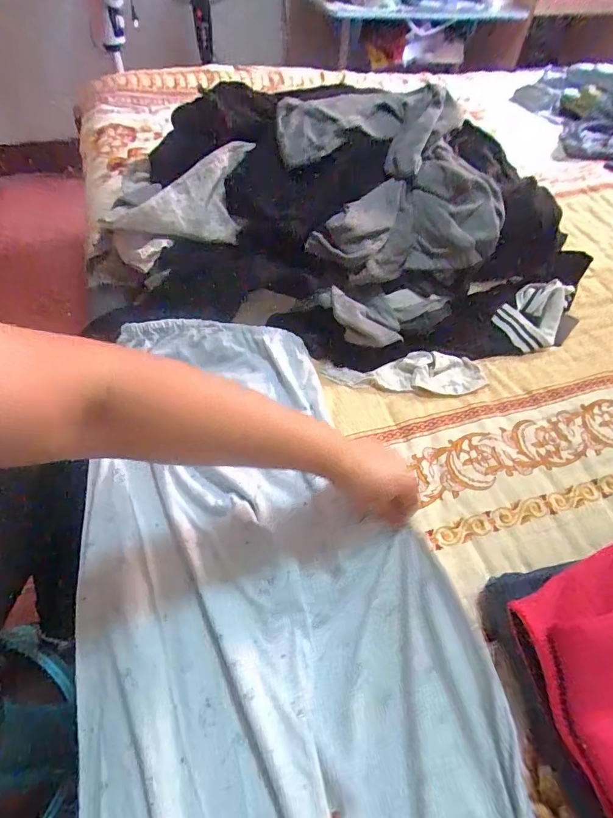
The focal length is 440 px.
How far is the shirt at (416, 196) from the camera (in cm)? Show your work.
Edge pixels: (279, 103), (493, 250)
Physical size: about 39.9 cm
Size in pixels = sqrt((493 - 279)^2 + (250 - 103)^2) = 260 px
Distance from the camera = focal length * physical size / size in pixels = 440 * 39.9 / 260 = 67.5 cm
